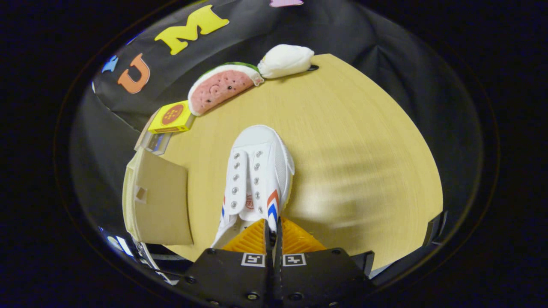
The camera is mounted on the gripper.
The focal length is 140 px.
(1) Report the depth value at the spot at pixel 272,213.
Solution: 12.4 cm
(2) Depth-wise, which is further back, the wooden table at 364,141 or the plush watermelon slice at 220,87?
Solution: the plush watermelon slice
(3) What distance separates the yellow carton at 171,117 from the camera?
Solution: 44.3 cm
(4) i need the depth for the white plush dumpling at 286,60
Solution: 30.6 cm
